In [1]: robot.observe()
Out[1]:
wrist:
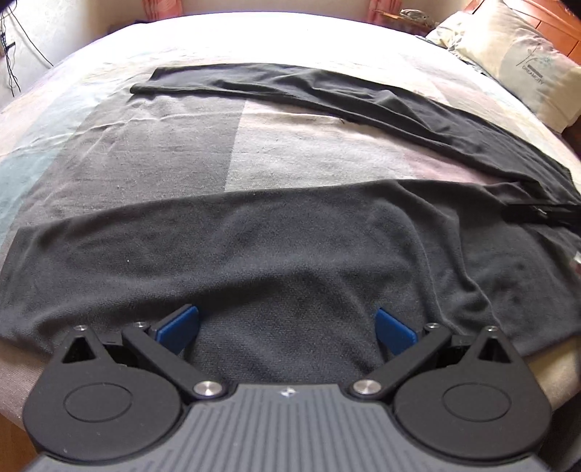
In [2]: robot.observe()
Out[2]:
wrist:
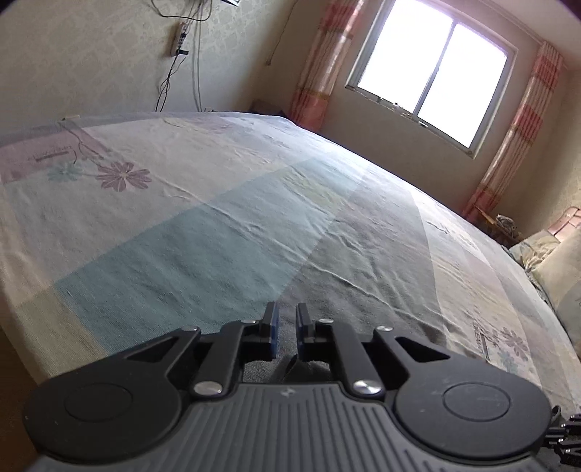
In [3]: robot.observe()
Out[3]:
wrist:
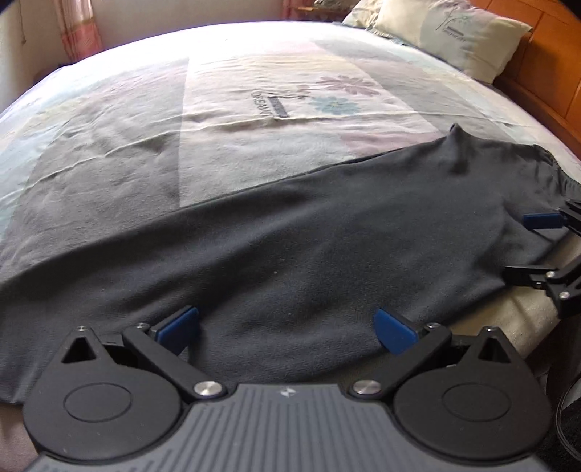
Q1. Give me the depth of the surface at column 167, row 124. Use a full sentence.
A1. The camera is separated from the surface at column 167, row 124 by 0.281 metres.

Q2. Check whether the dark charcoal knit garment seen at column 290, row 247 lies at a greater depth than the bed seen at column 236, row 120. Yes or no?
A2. No

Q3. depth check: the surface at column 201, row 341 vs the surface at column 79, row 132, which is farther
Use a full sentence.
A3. Of the surface at column 201, row 341 and the surface at column 79, row 132, the camera is farther from the surface at column 79, row 132.

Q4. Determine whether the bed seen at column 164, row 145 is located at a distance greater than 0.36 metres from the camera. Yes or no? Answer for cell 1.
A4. No

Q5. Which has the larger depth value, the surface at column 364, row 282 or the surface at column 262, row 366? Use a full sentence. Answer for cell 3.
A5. As for the surface at column 364, row 282 and the surface at column 262, row 366, the farther away is the surface at column 364, row 282.

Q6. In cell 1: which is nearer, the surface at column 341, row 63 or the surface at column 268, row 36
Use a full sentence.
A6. Between the surface at column 341, row 63 and the surface at column 268, row 36, the one closer to the camera is the surface at column 341, row 63.

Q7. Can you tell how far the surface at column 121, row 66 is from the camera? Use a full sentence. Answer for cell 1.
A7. Along the camera's viewing axis, the surface at column 121, row 66 is 0.395 metres out.

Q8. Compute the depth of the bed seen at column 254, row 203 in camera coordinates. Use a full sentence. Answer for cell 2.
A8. Looking through the camera, the bed seen at column 254, row 203 is about 0.450 metres away.

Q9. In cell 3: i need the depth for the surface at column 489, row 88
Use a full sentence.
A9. In camera coordinates, the surface at column 489, row 88 has a depth of 0.622 metres.

